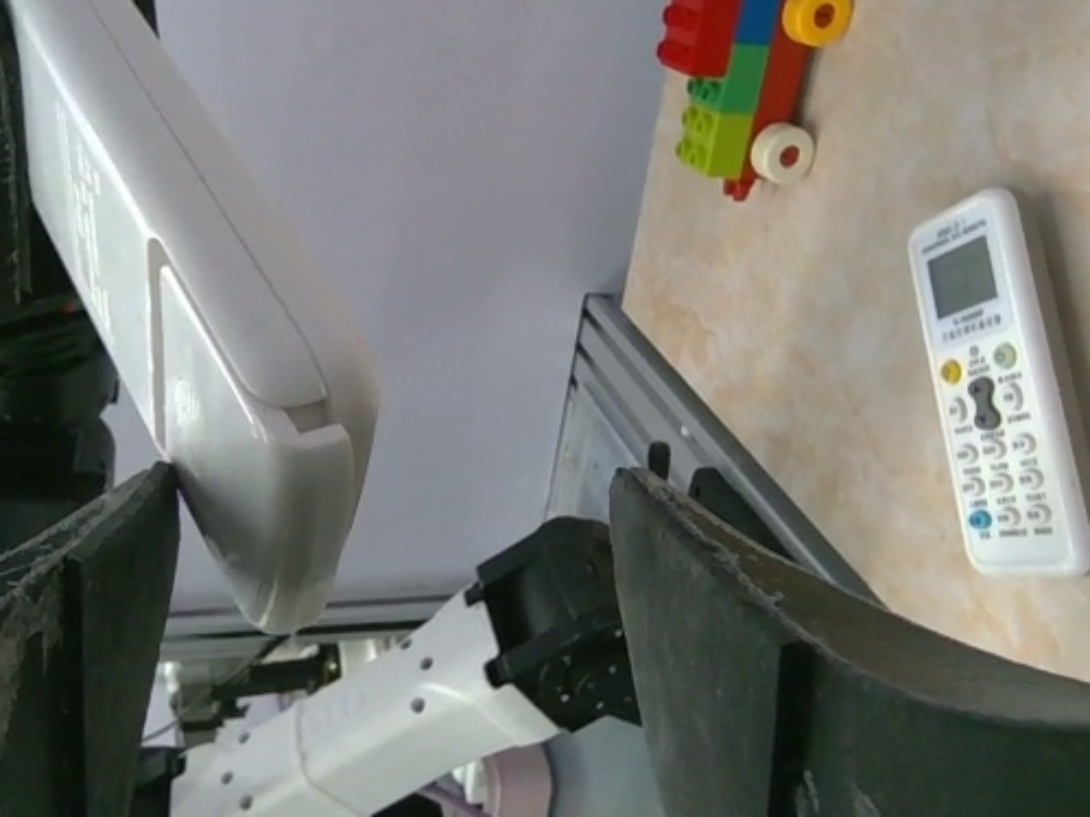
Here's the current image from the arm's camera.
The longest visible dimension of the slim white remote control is 5.1 inches.
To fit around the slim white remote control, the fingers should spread 1.7 inches.
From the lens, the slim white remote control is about 12.8 inches away.
